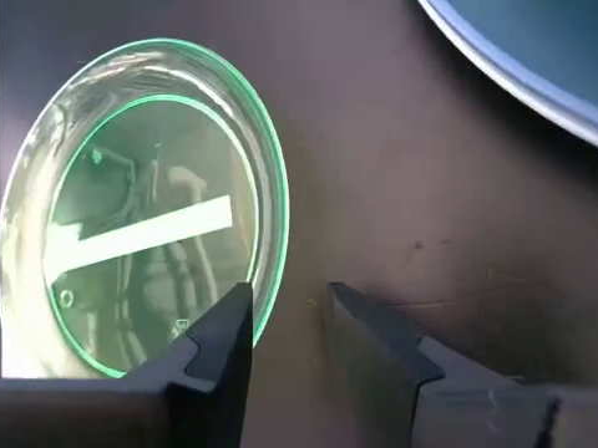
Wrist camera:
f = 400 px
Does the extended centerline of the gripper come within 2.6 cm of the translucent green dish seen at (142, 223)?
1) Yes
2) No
2) No
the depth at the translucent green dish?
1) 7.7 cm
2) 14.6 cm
2) 14.6 cm
